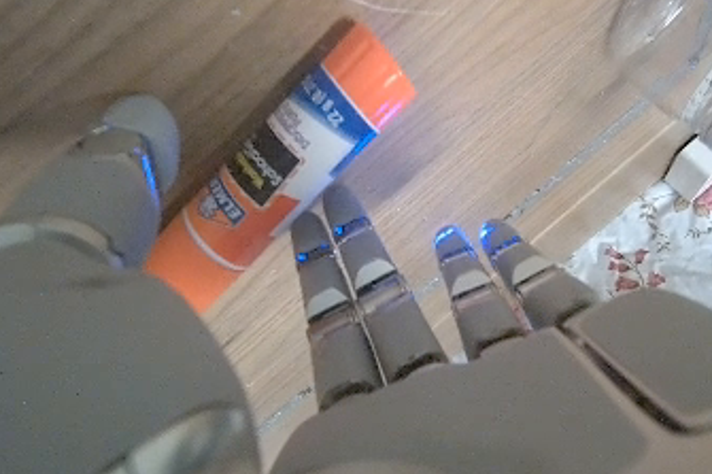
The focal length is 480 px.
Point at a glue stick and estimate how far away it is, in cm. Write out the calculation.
Position in the image: (353, 90)
Edges: (247, 140), (313, 202)
Size in pixels = sqrt((313 - 247)**2 + (202 - 140)**2) = 91 px
Actual size ~ 2.6 cm
Depth = focal length * actual size / size in pixels = 480 * 2.6 / 91 = 13.7 cm
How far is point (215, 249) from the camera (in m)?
0.148
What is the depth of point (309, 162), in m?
0.143
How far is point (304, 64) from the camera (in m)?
0.149
